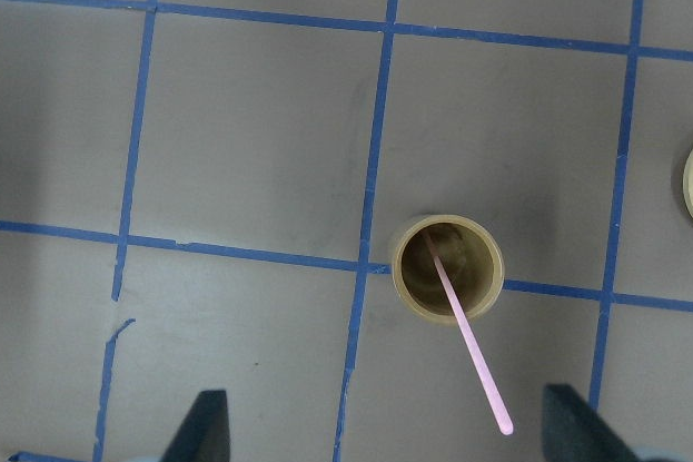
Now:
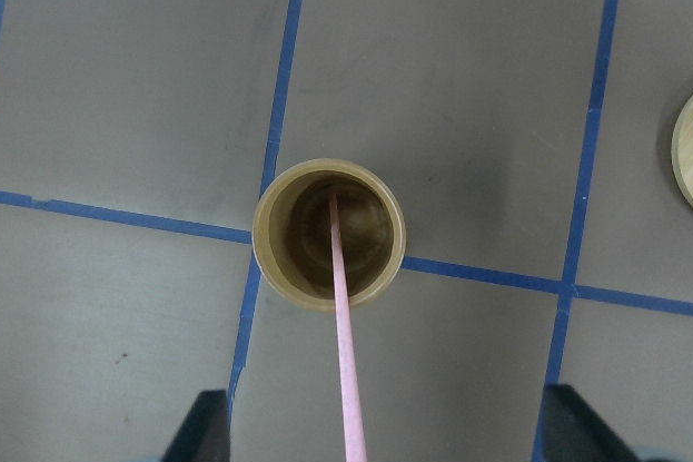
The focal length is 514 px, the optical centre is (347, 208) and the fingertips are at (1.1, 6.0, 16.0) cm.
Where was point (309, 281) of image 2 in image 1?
[420, 300]
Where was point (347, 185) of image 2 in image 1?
[435, 224]
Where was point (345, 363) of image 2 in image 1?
[479, 360]
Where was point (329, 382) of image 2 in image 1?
[423, 378]
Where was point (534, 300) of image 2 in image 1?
[581, 306]
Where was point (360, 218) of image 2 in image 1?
[445, 249]
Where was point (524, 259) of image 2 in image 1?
[572, 275]
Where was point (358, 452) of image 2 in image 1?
[506, 416]
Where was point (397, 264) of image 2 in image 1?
[499, 287]
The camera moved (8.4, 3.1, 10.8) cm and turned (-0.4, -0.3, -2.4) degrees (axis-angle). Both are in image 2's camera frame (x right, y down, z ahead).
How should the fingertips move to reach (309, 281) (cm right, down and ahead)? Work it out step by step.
Same point in image 1: (420, 300)
Lens distortion: small
Corrected for the turn = (420, 300) rotated by (0.4, 0.3, 2.4) degrees = (419, 299)
Disparity in x = 419 − 309 = 110 px
Pixels from centre = 419 − 347 = 72 px
Depth = (focal length × move right − pixels from centre × move ahead) ÷ disparity = (514 × 8.4 − 72 × 10.8) ÷ 110 = (4317.6 − 777.6) ÷ 110 = 3540 ÷ 110 = 32.2 cm
Right of the camera = (x − centre x) × depth ÷ focal length = (309 − 347) × 32.2 ÷ 514 = -2.4 cm
Down from the camera = (y − centre y) × depth ÷ focal length = (281 − 208) × 32.2 ÷ 514 = 4.6 cm
From the fingertips = (right, down, depth) − fingertips = (-2.4, 4.6, 32.2) − (1.1, 6.0, 16.0) = (-3.5, -1.4, 16.2) cm
Between the fingers? no
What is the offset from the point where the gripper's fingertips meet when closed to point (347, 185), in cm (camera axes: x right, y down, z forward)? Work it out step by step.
Same point in image 1: (435, 224)
Lens distortion: small
Corrected for the turn = (435, 224) rotated by (0.4, 0.3, 2.4) degrees = (437, 224)
Disparity in x = 437 − 347 = 90 px
Pixels from centre = 437 − 347 = 90 px
Depth = (focal length × move right − pixels from centre × move ahead) ÷ disparity = (514 × 8.4 − 90 × 10.8) ÷ 90 = (4317.6 − 972) ÷ 90 = 3345.6 ÷ 90 = 37.2 cm
Right of the camera = (x − centre x) × depth ÷ focal length = (347 − 347) × 37.2 ÷ 514 = 0.0 cm
Down from the camera = (y − centre y) × depth ÷ focal length = (185 − 208) × 37.2 ÷ 514 = -1.7 cm
From the fingertips = (right, down, depth) − fingertips = (0.0, -1.7, 37.2) − (1.1, 6.0, 16.0) = (-1.1, -7.7, 21.2) cm
Between the fingers? no
